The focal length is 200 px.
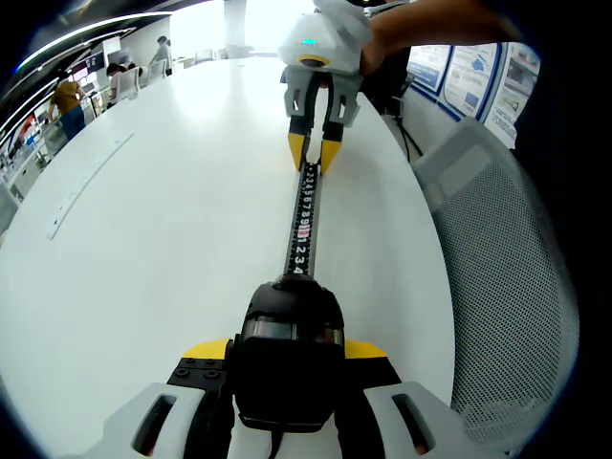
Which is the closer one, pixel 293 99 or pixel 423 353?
pixel 423 353

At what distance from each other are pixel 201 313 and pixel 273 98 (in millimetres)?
505

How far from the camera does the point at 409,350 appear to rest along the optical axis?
14.1 centimetres

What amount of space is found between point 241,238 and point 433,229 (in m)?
0.236

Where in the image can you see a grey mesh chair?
(506, 277)

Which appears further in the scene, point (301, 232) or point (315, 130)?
point (315, 130)

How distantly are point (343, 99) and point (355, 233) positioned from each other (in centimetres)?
14.8

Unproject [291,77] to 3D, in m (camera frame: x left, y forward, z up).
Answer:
(0.004, 0.176, 0.188)

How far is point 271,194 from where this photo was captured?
223 mm

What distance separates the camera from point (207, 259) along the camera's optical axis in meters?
0.173

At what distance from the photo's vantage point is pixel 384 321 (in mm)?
156

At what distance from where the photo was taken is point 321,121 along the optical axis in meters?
0.348

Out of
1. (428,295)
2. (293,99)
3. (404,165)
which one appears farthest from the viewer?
(404,165)

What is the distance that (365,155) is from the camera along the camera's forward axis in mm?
293

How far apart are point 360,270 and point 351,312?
0.042 meters

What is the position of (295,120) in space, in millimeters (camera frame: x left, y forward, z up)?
(-1, 204, 140)

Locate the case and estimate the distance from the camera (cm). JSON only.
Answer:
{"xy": [287, 345], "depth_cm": 7.1}

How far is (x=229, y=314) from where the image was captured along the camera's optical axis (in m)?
0.149

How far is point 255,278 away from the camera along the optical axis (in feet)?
0.551
